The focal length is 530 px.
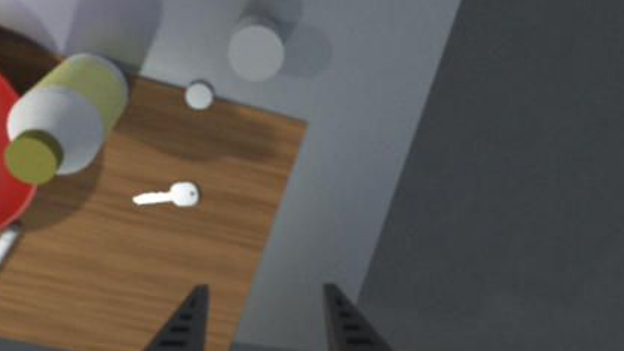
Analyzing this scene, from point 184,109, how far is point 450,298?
3.761 ft

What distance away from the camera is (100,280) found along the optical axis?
1.623 feet

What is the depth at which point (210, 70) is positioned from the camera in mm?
412

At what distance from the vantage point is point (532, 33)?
1.095m

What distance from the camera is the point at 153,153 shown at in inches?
17.25

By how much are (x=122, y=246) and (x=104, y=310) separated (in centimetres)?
8.3

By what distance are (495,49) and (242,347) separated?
3.170 feet

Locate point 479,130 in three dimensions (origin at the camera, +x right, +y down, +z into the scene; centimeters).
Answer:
(35.7, -9.7, 118.5)

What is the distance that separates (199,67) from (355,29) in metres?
0.123

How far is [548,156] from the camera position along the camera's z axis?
1231mm

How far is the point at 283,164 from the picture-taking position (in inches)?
17.86

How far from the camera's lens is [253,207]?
471mm

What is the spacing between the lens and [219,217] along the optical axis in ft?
1.553

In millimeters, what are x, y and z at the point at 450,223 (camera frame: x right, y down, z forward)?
(327, 116, 1295)

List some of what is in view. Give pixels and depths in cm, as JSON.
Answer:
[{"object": "cylinder", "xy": [256, 48], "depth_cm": 37.2}, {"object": "coin", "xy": [199, 95], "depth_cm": 41.6}, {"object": "key", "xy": [176, 194], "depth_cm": 45.4}, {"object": "bottle", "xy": [64, 118], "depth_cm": 31.3}]
